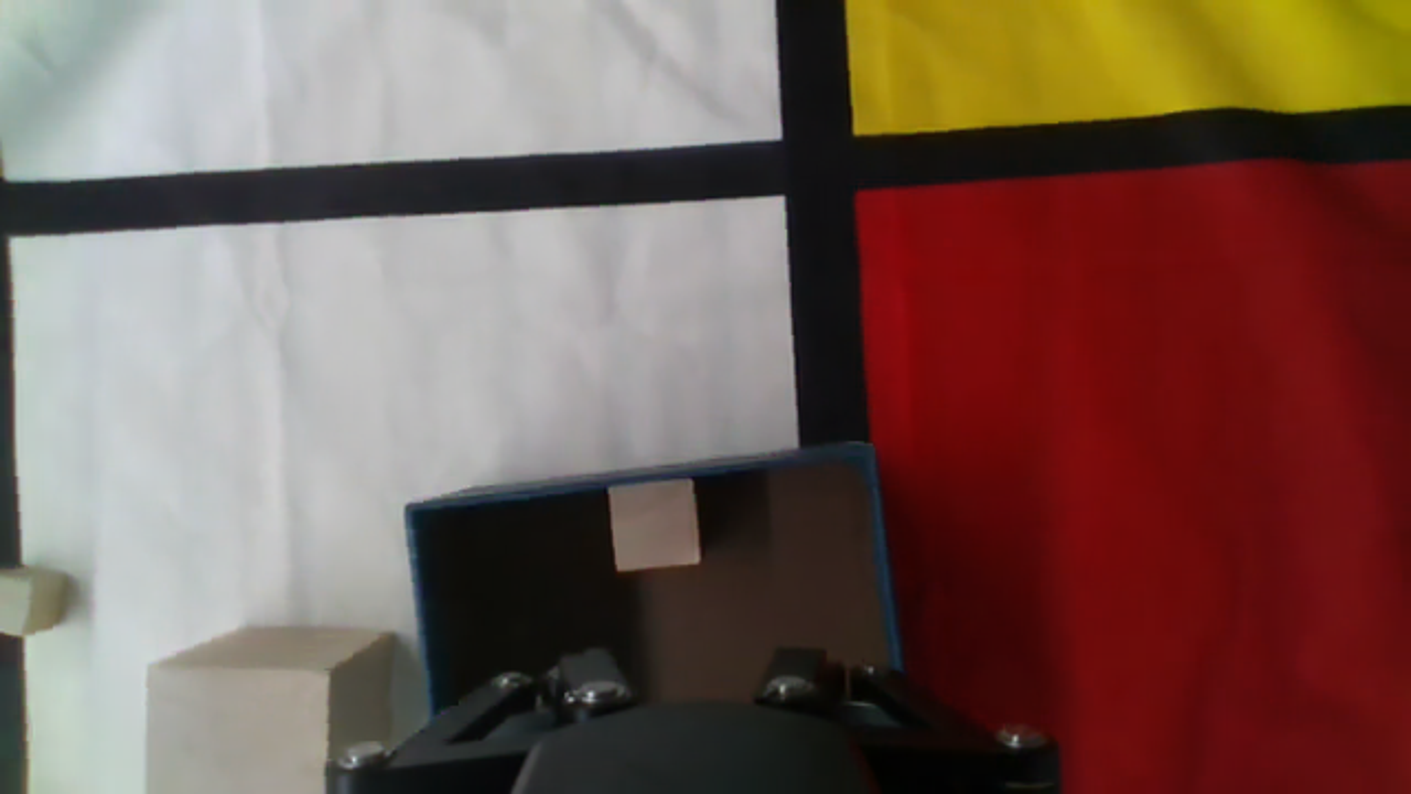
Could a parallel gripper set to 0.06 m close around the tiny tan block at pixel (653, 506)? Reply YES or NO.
YES.
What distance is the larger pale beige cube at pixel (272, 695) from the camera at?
Around 0.318 m.
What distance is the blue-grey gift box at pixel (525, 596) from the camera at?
Around 0.371 m.
